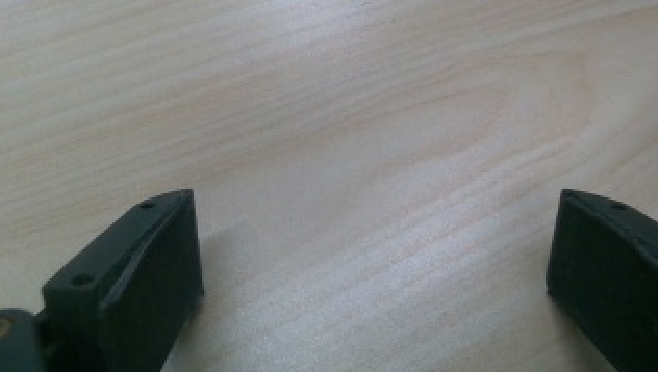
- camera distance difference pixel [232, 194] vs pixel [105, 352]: 5.9 cm
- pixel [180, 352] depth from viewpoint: 10.2 cm
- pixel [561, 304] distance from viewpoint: 10.2 cm
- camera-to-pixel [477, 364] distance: 10.1 cm
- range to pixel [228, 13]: 15.3 cm
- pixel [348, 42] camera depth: 14.7 cm
